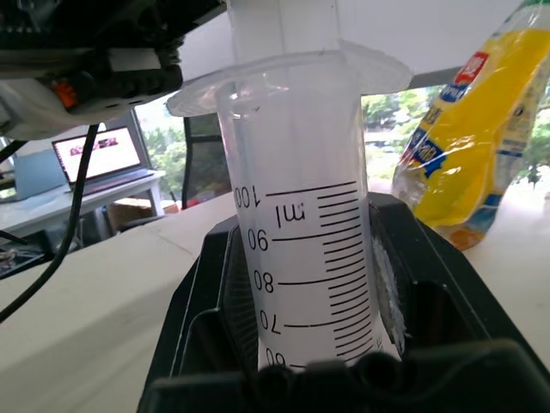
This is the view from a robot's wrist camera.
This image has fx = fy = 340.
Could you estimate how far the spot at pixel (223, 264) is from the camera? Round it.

About 3 inches.

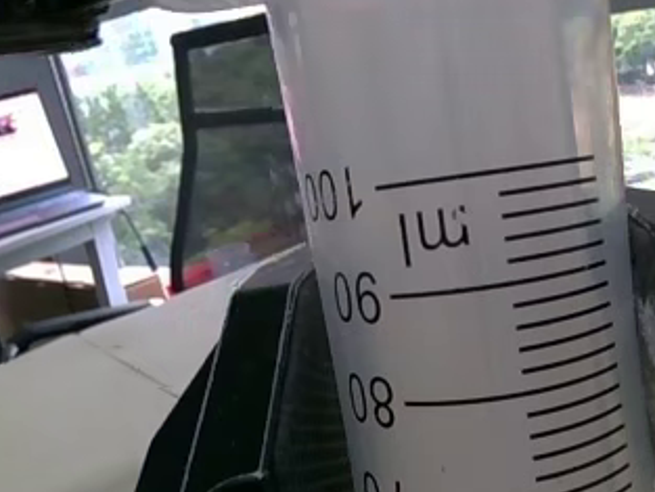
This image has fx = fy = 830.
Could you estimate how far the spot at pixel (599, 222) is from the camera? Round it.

About 3 inches.

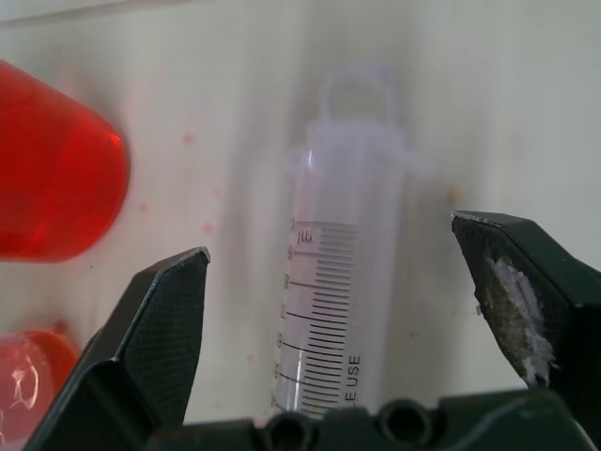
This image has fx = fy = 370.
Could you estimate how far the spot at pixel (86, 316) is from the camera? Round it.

About 6 inches.

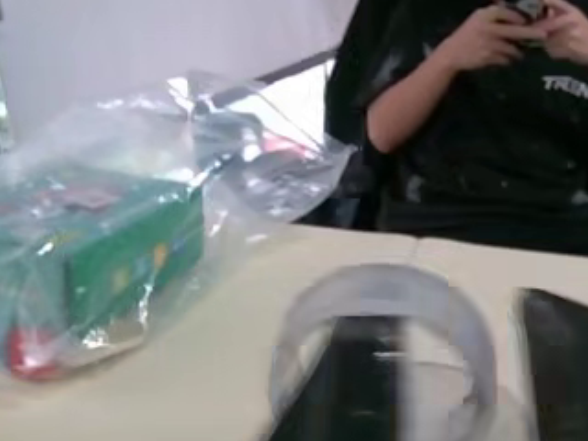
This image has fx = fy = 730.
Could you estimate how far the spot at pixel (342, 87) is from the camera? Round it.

About 44 inches.

